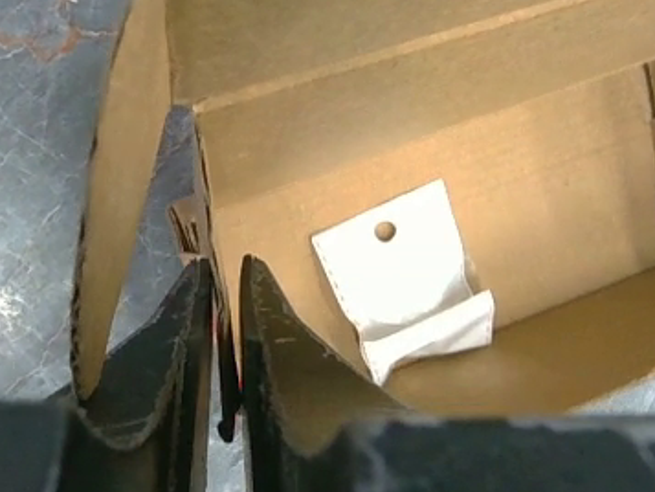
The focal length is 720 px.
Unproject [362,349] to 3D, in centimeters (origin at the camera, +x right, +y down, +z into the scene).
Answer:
(1.1, 3.6, 26.2)

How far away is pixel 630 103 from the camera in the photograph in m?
0.279

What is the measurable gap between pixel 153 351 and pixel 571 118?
21.8 centimetres

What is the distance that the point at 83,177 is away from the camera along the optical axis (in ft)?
0.750

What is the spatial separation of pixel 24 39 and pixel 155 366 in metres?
0.167

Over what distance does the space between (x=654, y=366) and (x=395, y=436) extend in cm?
23.3

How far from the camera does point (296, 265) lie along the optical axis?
0.815ft

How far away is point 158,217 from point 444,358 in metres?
0.113

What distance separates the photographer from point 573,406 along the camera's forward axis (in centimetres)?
24.2

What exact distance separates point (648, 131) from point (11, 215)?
0.233 meters

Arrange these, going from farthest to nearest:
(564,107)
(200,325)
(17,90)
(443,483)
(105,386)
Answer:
(564,107), (17,90), (200,325), (105,386), (443,483)

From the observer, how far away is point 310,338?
103mm

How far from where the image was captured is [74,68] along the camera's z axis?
22.2cm

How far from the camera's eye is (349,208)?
250mm

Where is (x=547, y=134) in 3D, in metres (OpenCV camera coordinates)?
(0.079, -0.041, 0.271)

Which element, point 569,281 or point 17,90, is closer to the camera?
point 17,90

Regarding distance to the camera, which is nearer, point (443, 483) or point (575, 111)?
point (443, 483)

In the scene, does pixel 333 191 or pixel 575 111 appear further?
pixel 575 111

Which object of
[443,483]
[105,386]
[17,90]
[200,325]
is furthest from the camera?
[17,90]

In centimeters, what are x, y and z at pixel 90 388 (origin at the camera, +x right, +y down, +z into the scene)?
(-2.7, 1.6, 8.2)

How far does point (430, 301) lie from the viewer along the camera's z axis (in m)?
0.264

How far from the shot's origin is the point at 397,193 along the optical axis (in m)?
0.255

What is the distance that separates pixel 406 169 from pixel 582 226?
2.93 inches
